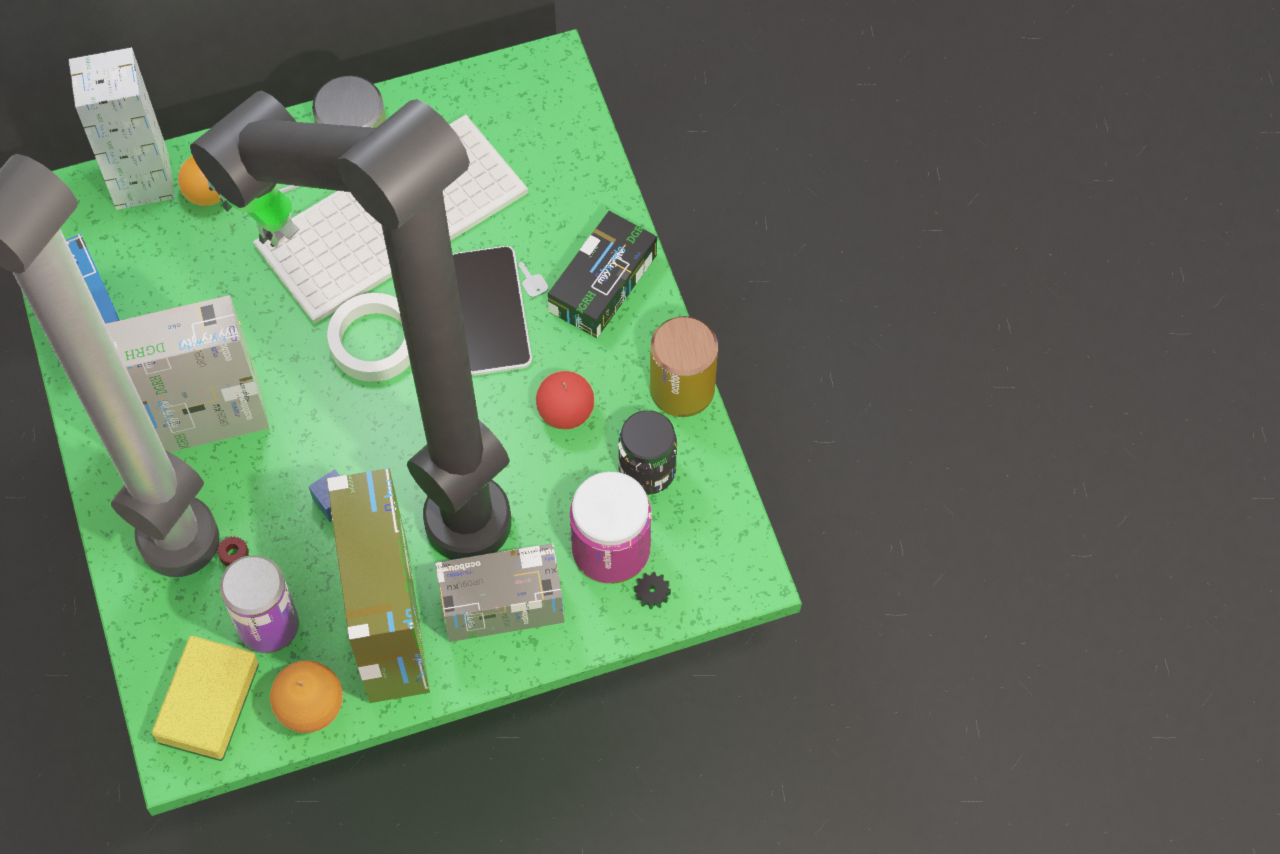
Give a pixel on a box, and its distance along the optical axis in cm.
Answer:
[122, 128], 246.5 cm

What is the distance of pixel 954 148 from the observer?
3447 millimetres

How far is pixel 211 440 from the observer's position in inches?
97.05

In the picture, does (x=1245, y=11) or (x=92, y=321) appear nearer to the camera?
(x=92, y=321)

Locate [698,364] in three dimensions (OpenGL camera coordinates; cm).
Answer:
(6.4, 6.8, -239.1)

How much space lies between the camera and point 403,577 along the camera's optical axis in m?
2.189

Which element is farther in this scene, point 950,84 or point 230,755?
point 950,84

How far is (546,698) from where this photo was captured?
9.997 feet

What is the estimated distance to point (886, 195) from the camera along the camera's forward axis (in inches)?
134.18

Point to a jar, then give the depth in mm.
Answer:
(610, 527), 2297 mm

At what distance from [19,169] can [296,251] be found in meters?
0.773

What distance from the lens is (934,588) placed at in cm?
312.1

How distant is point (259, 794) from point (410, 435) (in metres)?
0.753

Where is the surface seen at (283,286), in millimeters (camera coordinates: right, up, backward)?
(-415, 163, -2559)

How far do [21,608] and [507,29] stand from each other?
106.6cm

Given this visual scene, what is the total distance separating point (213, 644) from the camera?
2.328 m

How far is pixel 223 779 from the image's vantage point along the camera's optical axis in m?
2.299

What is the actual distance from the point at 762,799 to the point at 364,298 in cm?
93.3

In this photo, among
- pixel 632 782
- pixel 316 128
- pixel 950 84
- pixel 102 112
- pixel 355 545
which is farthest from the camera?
pixel 950 84
